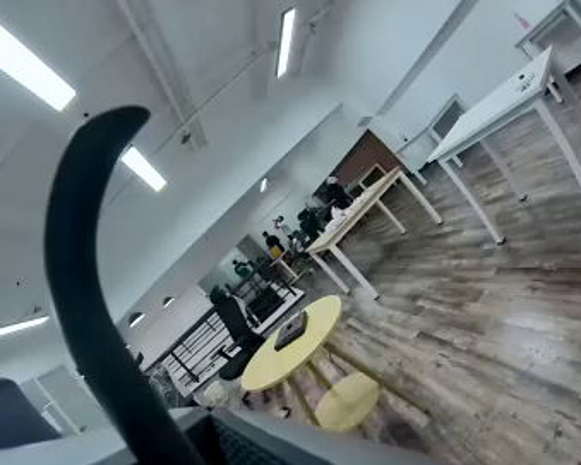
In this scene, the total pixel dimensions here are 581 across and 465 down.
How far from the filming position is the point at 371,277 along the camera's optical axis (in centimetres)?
333.0

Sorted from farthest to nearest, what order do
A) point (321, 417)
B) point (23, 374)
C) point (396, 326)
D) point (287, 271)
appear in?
point (287, 271)
point (23, 374)
point (396, 326)
point (321, 417)

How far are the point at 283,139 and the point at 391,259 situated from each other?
3.21 metres

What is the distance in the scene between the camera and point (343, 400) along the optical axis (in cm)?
121.7

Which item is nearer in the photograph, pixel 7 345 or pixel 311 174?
pixel 7 345

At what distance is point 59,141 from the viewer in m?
2.35

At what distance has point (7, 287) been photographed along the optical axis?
2.67m

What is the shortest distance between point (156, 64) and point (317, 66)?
3.66 metres

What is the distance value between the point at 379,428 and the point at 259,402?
63.39 inches

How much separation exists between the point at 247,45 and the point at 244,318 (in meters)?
4.03

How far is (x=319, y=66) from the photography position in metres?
5.27

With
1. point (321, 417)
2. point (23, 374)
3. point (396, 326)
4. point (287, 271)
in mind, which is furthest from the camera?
point (287, 271)

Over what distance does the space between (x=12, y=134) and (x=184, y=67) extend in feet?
7.57

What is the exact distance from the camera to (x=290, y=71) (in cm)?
517.8

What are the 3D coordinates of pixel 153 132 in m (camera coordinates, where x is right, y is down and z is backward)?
(-2.079, -1.695, -3.737)

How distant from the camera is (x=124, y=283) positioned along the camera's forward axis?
4.42m

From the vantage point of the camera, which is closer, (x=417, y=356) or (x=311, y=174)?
(x=417, y=356)

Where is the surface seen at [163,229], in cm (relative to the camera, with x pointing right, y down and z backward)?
(-245.1, -13.3, -469.7)

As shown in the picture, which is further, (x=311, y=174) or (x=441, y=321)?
(x=311, y=174)

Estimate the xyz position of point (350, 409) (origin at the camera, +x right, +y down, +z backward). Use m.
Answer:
(0.345, 0.835, -1.130)

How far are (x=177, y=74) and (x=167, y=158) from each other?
5.704ft

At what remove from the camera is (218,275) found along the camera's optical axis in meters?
6.02

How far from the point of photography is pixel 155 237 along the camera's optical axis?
182.97 inches
